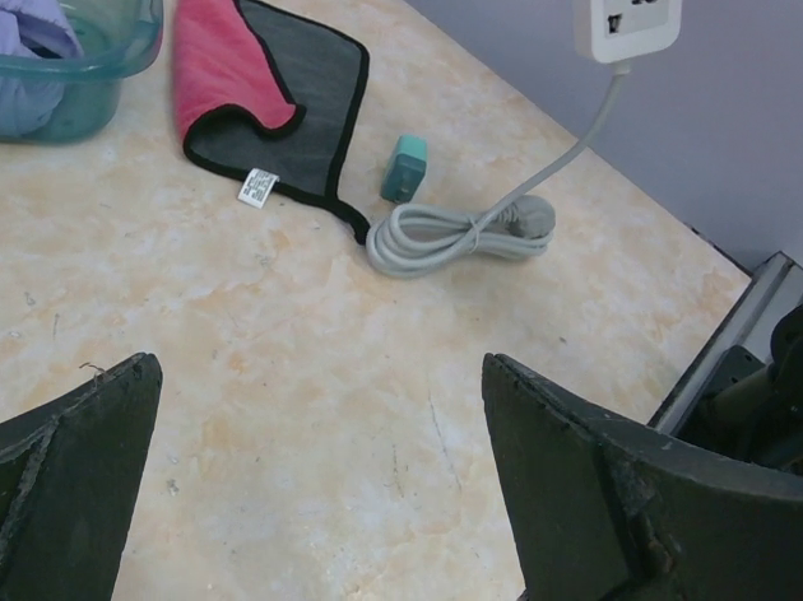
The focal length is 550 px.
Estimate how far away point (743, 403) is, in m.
0.386
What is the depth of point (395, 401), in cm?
36.2
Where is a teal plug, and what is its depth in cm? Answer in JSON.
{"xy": [407, 168], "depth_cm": 45.3}
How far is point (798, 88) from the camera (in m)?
0.547
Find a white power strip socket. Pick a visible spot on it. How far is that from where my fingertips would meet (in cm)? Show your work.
Where the fingertips would meet: pixel (319, 367), depth ≈ 14.9 cm
White power strip socket: pixel (627, 21), depth ≈ 30.7 cm
Forward = object depth − fingertip depth = 30.7 − 14.9 = 15.8 cm
Right of the fingertips ≈ 17.3 cm
Down from the fingertips ≈ -17.4 cm
Total distance = √(forward² + right² + down²) = √(15.8² + 17.3² + (-17.4)²) = 29.2 cm
